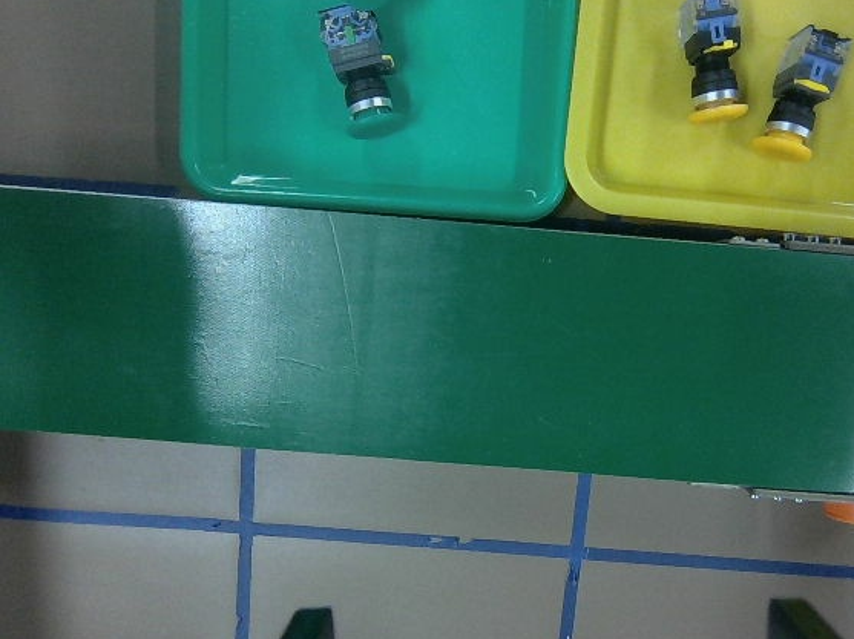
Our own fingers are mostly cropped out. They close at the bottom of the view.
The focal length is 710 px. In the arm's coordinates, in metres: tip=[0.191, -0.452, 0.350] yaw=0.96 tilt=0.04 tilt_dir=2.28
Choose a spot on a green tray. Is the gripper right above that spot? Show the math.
Green tray: at (479, 83)
Where the gripper would land: (510, 420)
Error right in the image ≈ -0.015 m
Error up in the image ≈ 0.222 m
Image right, in the arm's axes = (cos(yaw), sin(yaw)) = (cos(0.96), sin(0.96)) = (0.574, 0.819)
Image up, in the arm's axes = (-sin(yaw), cos(yaw)) = (-0.819, 0.574)
Move = error right × image right + error up × image up = -0.015 × (0.574, 0.819) + 0.222 × (-0.819, 0.574) = (-0.190, 0.115) m
Target = tip + move = (0.191, -0.452) + (-0.190, 0.115) = (0.001, -0.337) m
Length of the move = √((-0.190)² + 0.115²) = 0.222 m
Lined up (within 0.02 m)? 0.222 ≥ 0.02, so no
